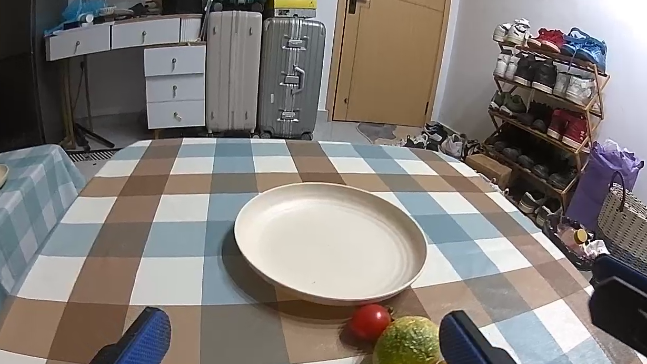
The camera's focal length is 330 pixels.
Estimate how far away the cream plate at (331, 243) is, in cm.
33.3
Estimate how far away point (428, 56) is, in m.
2.256
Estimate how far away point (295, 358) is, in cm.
22.5
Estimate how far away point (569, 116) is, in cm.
110.5
